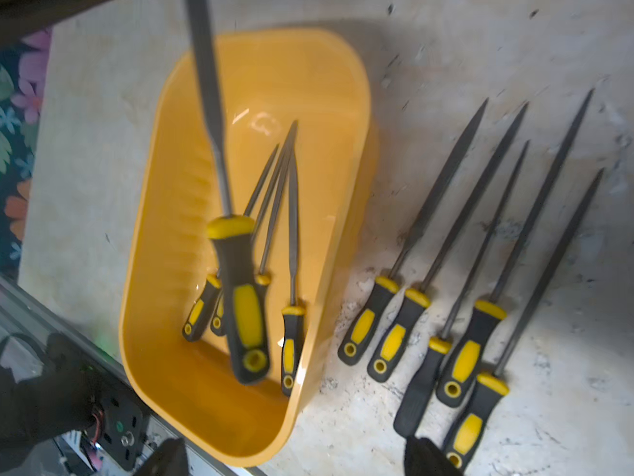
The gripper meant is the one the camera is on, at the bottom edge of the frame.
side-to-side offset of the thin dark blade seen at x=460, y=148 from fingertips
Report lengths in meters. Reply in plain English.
The side offset from the fingertips to the thin dark blade seen at x=460, y=148 works out to 0.103 m right.
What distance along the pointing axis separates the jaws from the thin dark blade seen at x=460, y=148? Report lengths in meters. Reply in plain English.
The forward distance from the fingertips along the approach axis to the thin dark blade seen at x=460, y=148 is 0.148 m.
